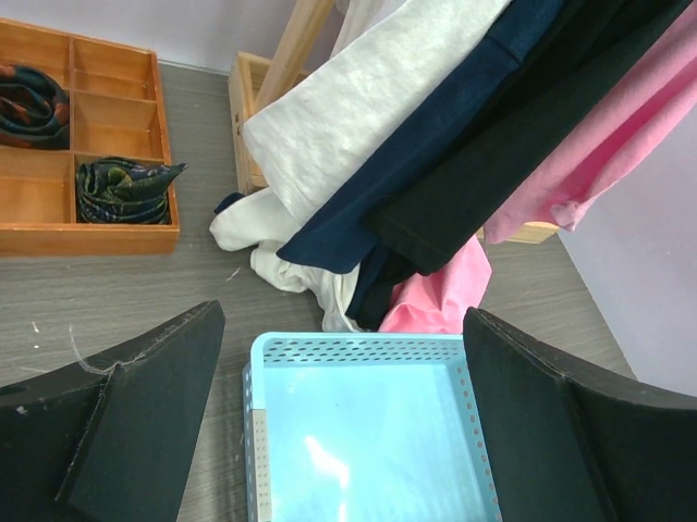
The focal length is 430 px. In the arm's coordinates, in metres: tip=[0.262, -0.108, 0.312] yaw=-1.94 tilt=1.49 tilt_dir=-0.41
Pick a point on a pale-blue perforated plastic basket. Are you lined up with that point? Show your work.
Pale-blue perforated plastic basket: pixel (253, 359)
Spot straight below the gripper: (193, 452)
Gap right in the picture ≈ 0.022 m
Gap up in the picture ≈ 0.062 m
Picture right, in the arm's axes = (cos(yaw), sin(yaw)) = (cos(-1.94), sin(-1.94)) = (-0.361, -0.933)
Picture up, in the arm's axes = (-sin(yaw), cos(yaw)) = (0.933, -0.361)
Move = gap right × picture right + gap up × picture up = 0.022 × (-0.361, -0.933) + 0.062 × (0.933, -0.361) = (0.050, -0.043) m
Target = tip + move = (0.262, -0.108) + (0.050, -0.043) = (0.312, -0.151) m
Length of the move = √(0.050² + (-0.043)²) = 0.066 m
Lined up (within 0.02 m)? 0.066 ≥ 0.02, so no
